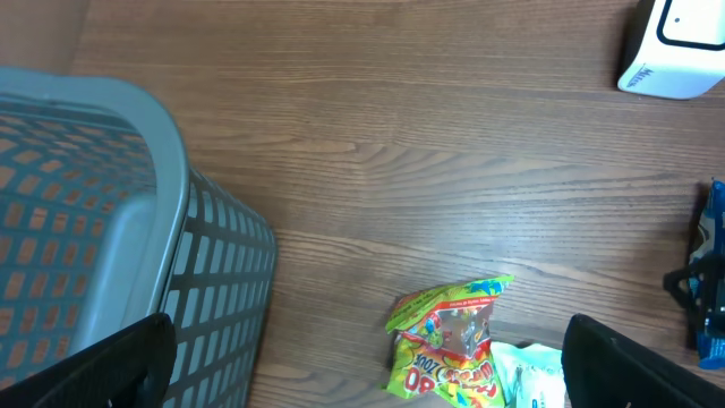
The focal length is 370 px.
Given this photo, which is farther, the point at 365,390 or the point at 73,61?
the point at 73,61

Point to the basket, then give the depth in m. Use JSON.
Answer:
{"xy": [91, 227], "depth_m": 0.453}

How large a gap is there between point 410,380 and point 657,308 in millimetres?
279

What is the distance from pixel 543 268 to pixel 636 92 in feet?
0.792

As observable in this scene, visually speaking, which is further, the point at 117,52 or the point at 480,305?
the point at 117,52

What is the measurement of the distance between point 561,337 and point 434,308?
312 mm

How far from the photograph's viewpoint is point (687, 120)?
0.424 meters

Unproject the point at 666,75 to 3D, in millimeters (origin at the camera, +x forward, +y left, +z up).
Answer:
(396, -329, 141)

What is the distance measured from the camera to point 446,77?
1.573ft

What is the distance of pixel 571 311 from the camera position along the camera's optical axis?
0.407 m

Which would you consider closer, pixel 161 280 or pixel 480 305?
pixel 161 280

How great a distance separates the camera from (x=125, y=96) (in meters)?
0.209

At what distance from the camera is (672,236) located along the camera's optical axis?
1.330ft

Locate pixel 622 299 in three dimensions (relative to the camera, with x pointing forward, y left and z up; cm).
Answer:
(40.2, -28.5, -10.5)

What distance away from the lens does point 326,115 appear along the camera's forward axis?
496 millimetres

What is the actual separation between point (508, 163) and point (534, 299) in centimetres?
16.2

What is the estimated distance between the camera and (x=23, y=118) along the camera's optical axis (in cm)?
27.5

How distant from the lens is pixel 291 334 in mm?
451
